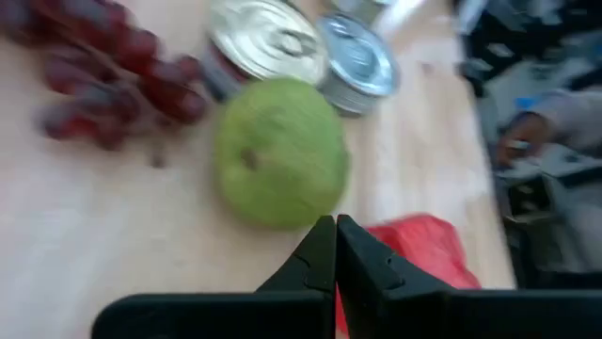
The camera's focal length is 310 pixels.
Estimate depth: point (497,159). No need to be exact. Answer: Approximately 36 centimetres.
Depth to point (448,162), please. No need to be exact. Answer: About 31 centimetres.
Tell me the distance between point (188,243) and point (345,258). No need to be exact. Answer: Looks like 12 centimetres.
